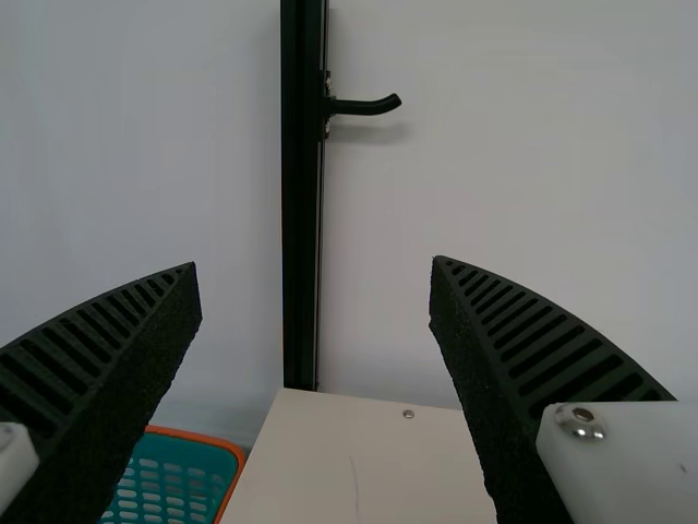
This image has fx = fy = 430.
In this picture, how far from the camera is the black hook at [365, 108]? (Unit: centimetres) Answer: 45.3
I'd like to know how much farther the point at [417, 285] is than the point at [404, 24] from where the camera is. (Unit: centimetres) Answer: 10.4
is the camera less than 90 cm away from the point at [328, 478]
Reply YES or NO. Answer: YES.
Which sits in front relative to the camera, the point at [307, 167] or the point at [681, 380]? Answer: point at [307, 167]
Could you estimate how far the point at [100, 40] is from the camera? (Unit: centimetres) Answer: 47.7
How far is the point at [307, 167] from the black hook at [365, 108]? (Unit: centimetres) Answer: 8.9
